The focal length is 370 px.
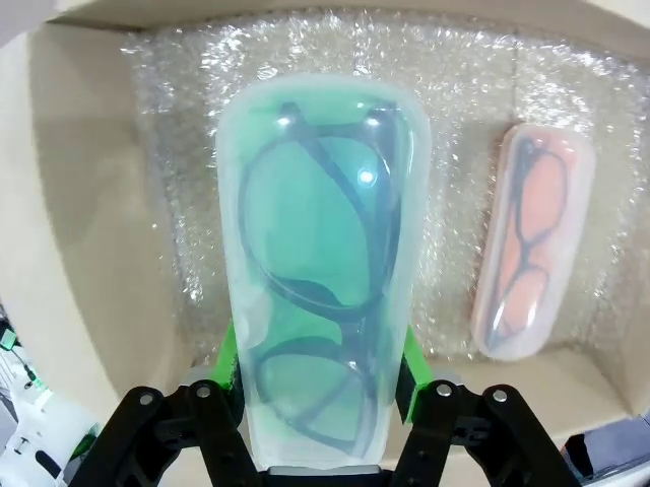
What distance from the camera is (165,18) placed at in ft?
0.490

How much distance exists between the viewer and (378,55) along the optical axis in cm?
18.3

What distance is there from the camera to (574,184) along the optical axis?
0.191 m

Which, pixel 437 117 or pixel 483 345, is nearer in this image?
pixel 437 117

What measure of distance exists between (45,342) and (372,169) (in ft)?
0.709

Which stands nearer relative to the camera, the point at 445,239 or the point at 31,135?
the point at 31,135

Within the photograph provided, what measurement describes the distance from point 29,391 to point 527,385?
778 mm

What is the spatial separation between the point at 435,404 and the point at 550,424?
188 mm

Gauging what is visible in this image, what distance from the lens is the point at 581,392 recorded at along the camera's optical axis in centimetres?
22.5

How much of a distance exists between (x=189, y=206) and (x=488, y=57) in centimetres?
20.5

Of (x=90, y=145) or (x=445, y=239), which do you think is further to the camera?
(x=445, y=239)

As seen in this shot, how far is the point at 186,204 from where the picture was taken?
0.728ft

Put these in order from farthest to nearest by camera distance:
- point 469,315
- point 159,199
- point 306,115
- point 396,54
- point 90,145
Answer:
point 469,315, point 159,199, point 396,54, point 90,145, point 306,115

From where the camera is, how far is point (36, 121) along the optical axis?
0.355 ft

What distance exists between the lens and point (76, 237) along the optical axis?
14.2 cm

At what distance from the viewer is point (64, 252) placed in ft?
0.441

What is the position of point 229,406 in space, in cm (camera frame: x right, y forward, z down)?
(-2.9, 10.2, 4.7)

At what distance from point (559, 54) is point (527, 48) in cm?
2.3

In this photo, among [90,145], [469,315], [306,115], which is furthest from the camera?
[469,315]

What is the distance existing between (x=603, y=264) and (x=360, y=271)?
0.775ft

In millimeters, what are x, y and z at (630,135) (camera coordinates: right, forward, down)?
(213, 183, -80)

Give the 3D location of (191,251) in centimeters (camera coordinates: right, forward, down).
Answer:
(-9.0, 23.7, 0.0)

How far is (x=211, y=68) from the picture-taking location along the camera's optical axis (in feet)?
0.611
